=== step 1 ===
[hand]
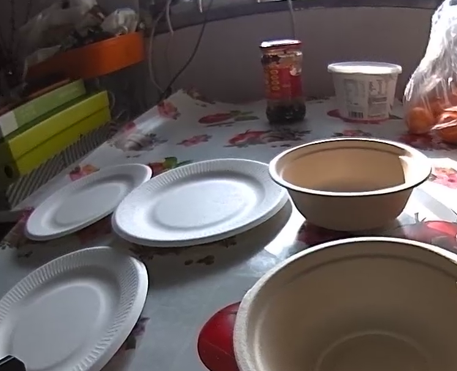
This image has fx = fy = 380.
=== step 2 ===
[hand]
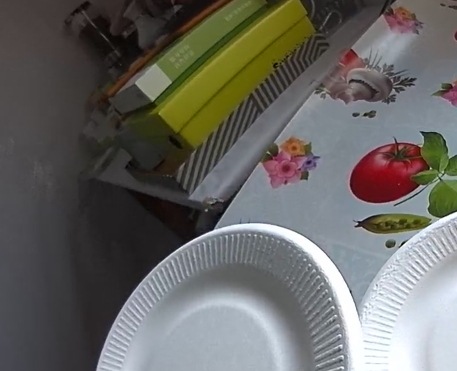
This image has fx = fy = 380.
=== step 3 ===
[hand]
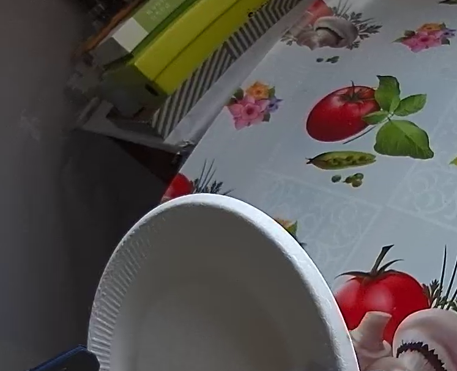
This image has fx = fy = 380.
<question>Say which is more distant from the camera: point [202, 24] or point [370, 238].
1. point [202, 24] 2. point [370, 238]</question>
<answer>1</answer>
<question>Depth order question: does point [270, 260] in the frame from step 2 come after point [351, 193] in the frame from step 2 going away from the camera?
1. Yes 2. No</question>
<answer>2</answer>
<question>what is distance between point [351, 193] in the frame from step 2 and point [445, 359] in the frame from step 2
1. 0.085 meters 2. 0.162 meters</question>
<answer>2</answer>
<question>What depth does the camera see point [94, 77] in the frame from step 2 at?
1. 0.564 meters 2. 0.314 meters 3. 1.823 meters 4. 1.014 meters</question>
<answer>4</answer>
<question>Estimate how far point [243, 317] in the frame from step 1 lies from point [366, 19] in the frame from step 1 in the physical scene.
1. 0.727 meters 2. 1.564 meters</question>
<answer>1</answer>
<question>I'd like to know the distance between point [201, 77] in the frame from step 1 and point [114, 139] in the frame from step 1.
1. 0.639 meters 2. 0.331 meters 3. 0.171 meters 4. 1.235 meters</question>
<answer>2</answer>
